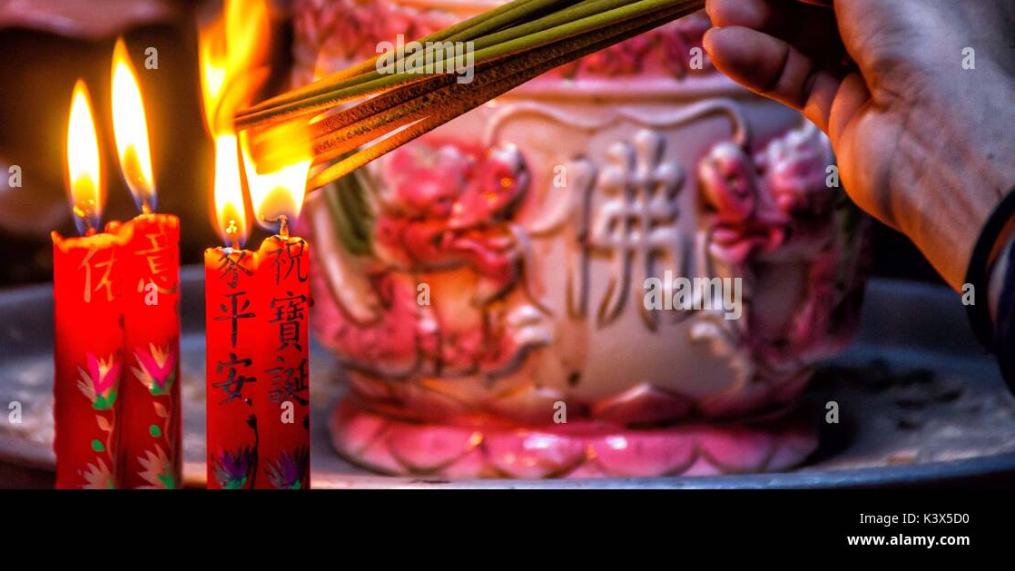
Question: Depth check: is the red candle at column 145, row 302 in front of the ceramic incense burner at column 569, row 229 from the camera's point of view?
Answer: yes

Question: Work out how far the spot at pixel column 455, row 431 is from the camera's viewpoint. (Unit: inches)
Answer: 42.5 inches

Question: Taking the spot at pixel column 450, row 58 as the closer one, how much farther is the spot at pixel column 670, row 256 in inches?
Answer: 6.9 inches

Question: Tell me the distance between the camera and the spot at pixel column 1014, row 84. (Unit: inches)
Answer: 32.7 inches

